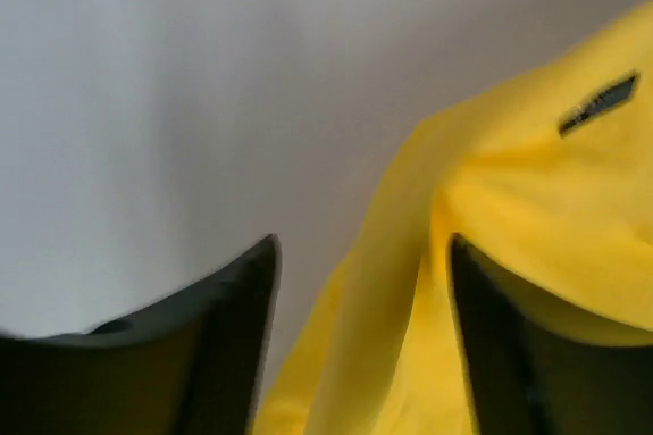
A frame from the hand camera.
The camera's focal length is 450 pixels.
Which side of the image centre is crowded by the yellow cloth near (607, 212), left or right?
Right.
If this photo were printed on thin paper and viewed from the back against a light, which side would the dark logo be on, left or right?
Left.
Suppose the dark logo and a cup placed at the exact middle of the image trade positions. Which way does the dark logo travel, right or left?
Left.
